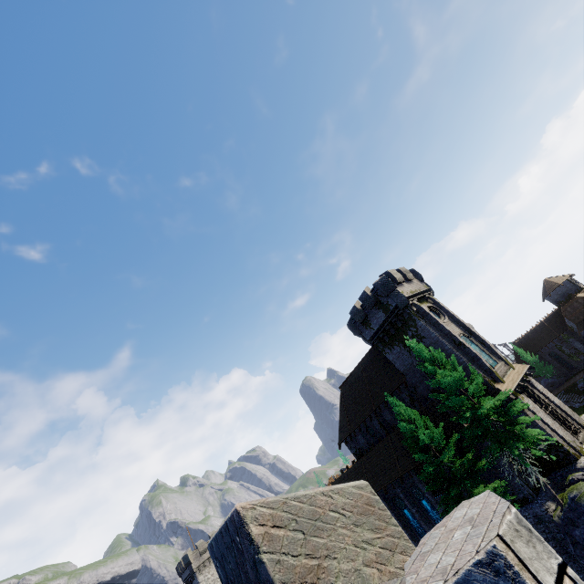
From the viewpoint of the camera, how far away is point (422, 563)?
1.41 m

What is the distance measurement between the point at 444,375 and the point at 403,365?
9.46m

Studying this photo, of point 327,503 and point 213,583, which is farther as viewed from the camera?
point 213,583

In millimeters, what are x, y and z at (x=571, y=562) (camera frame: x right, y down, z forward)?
(18228, 17634, 19031)

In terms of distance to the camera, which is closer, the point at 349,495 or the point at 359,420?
the point at 349,495

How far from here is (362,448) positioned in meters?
36.4

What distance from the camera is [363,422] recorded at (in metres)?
34.9

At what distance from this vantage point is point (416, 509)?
2822 cm

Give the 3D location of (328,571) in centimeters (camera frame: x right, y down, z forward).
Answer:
(28, 215, 225)

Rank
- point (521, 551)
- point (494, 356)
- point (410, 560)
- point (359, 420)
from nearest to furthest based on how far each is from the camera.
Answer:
point (521, 551), point (410, 560), point (494, 356), point (359, 420)

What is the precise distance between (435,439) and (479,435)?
2.94 metres

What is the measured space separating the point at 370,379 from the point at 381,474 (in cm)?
980

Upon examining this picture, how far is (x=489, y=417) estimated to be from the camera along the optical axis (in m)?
19.3

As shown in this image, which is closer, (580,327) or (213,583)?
(580,327)

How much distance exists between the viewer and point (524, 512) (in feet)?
69.5

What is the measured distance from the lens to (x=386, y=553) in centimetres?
247

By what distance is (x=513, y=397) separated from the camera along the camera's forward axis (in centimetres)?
2281

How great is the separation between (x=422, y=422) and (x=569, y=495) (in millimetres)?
8598

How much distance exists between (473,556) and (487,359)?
3157cm

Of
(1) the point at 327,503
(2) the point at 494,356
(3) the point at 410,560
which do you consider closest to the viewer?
(3) the point at 410,560

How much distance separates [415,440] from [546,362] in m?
46.5

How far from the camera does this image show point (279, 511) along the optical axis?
2434 mm

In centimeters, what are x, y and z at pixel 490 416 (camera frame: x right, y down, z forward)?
(1324, 831, 1948)
